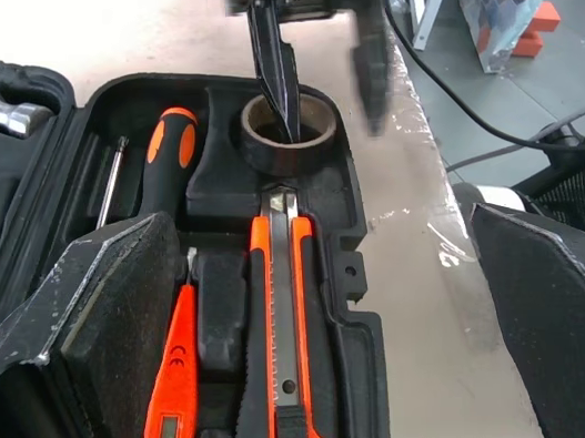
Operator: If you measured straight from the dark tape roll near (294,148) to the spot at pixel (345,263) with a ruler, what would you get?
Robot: That's roughly 6.0 cm.
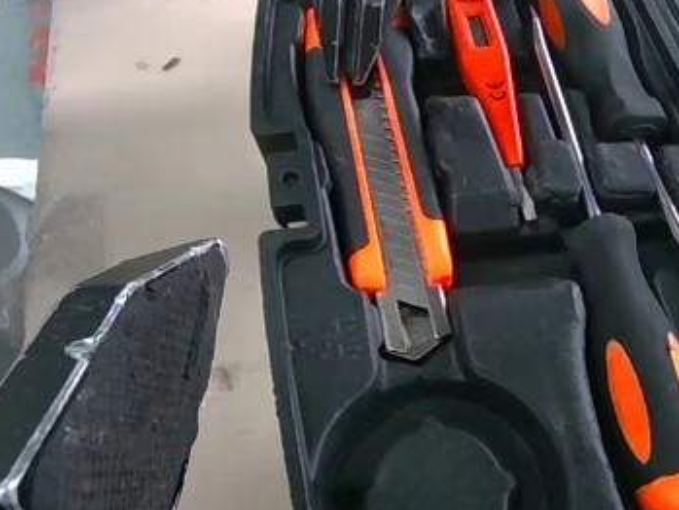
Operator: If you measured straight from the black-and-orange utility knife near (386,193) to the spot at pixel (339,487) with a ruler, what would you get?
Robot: That's roughly 8.3 cm.
